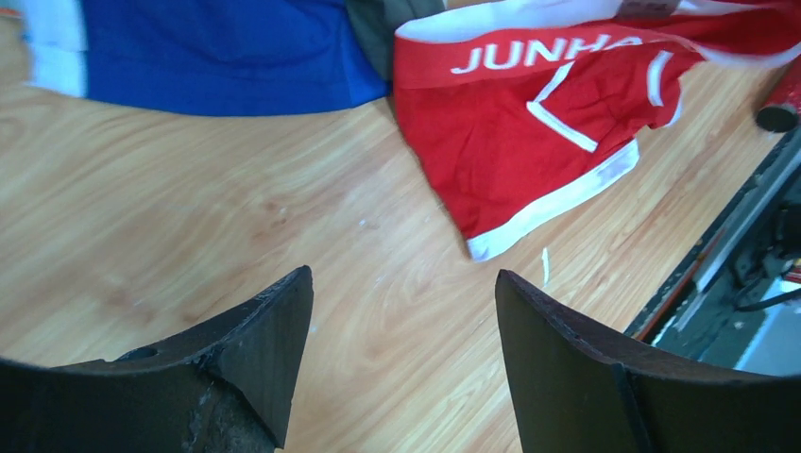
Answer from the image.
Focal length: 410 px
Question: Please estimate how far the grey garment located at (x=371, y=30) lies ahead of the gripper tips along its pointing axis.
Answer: 6.0 inches

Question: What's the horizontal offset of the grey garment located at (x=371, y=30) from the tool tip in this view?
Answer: 0.8 inches to the left

